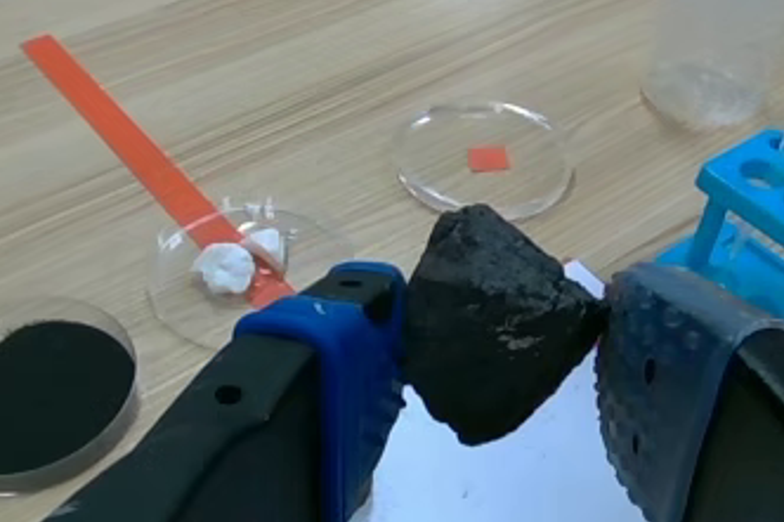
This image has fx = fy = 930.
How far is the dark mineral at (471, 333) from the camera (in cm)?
14.5
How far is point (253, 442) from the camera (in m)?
0.10
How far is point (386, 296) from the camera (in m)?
0.14
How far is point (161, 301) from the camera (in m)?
0.40
